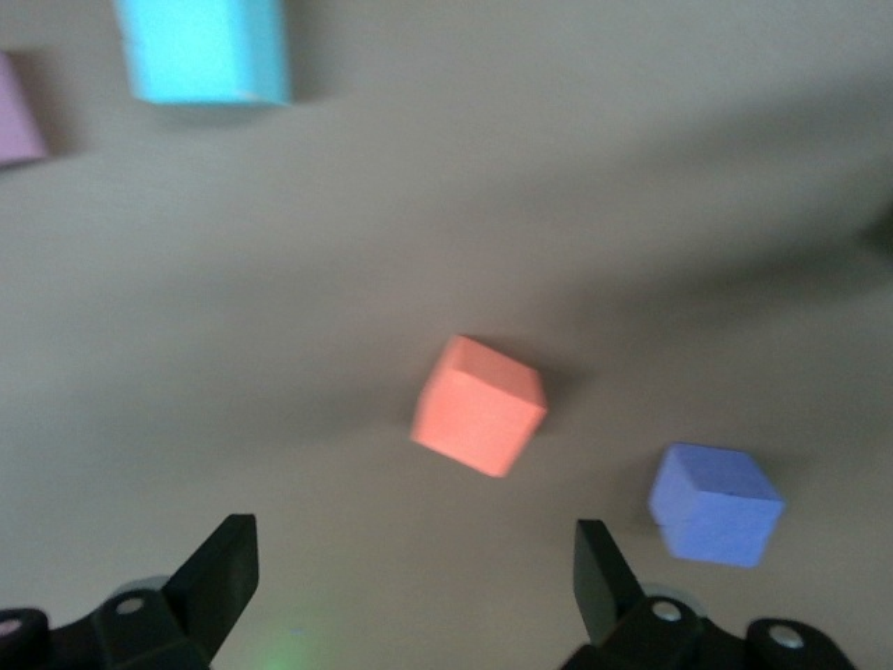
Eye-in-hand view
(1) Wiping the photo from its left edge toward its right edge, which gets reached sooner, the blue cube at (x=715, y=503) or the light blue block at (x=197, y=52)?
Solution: the light blue block
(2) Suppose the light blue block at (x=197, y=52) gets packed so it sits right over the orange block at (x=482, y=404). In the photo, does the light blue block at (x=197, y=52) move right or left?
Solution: right
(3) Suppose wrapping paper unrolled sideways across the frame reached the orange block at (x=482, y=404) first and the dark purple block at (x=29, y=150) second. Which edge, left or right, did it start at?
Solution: right
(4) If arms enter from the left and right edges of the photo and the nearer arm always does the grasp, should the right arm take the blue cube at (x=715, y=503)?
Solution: yes
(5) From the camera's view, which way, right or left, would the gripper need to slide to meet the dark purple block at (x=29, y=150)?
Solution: left
